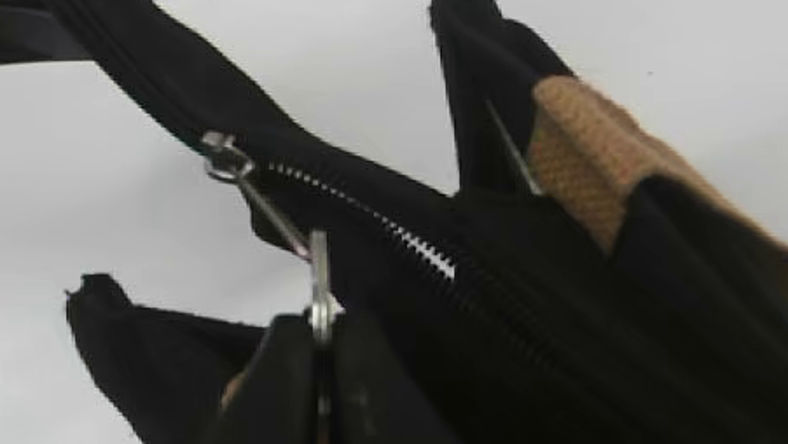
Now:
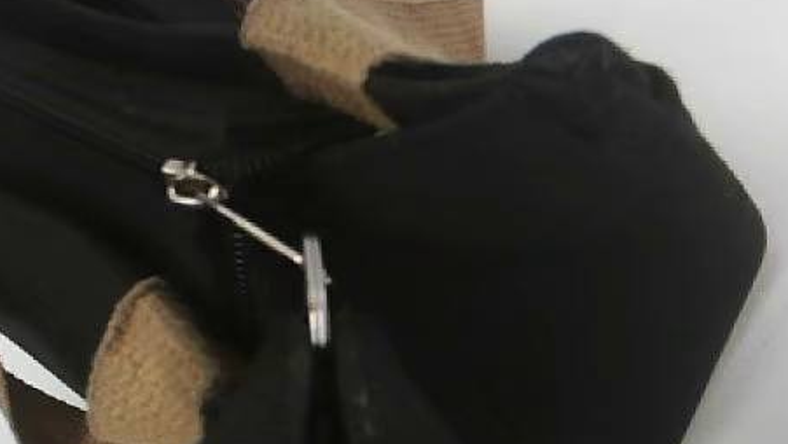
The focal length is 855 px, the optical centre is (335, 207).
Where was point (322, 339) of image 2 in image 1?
on the gripper
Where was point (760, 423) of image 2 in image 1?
out of view
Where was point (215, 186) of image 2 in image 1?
moved
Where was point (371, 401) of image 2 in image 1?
on the gripper
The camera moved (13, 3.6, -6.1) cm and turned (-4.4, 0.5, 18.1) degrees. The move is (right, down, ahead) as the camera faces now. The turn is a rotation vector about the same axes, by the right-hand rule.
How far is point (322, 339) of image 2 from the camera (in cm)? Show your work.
In image 1: it moves with the camera, so can't triangulate
Estimated depth ≈ 10.9 cm
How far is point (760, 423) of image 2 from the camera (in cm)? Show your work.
In image 1: out of view, so can't triangulate
Estimated depth ≈ 25.9 cm
